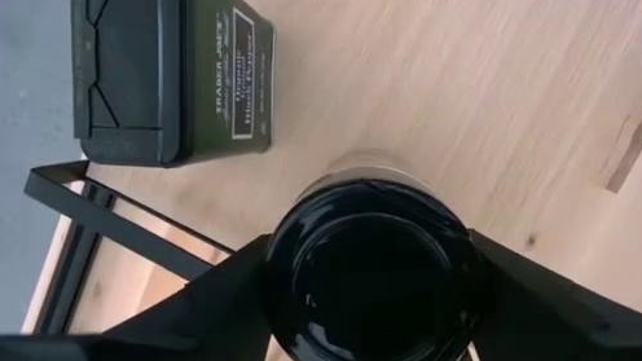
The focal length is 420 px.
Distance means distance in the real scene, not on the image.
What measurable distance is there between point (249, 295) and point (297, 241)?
0.014m

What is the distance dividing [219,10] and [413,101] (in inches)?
3.48

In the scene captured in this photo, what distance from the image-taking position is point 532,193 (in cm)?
17.3

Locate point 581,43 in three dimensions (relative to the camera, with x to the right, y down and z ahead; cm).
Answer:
(10.4, -5.5, 16.3)

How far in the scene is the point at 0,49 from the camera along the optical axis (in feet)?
3.843

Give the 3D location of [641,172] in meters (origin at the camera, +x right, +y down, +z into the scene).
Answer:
(0.235, -0.006, 0.297)

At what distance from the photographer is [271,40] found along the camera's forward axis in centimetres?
17.8

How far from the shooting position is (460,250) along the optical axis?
8.0 cm

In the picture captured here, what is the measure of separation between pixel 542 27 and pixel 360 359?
0.494ft

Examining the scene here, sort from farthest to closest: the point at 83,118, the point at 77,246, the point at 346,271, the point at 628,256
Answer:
the point at 77,246 → the point at 628,256 → the point at 83,118 → the point at 346,271

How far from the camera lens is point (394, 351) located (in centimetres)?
8.2

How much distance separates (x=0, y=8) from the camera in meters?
1.155

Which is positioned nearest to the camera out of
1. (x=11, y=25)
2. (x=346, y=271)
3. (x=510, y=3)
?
(x=346, y=271)

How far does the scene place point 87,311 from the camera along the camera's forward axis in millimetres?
382

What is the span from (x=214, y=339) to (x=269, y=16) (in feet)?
0.500

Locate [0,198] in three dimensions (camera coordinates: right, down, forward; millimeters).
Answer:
(-929, 53, 1233)

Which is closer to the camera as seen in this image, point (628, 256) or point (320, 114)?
point (320, 114)

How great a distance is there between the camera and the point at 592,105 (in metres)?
0.165

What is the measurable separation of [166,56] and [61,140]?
1269 mm

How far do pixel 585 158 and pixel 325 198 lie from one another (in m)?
0.295

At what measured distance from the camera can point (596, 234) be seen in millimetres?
308

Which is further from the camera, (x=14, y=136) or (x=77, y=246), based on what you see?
(x=14, y=136)

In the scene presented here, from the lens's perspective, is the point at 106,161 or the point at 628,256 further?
the point at 628,256
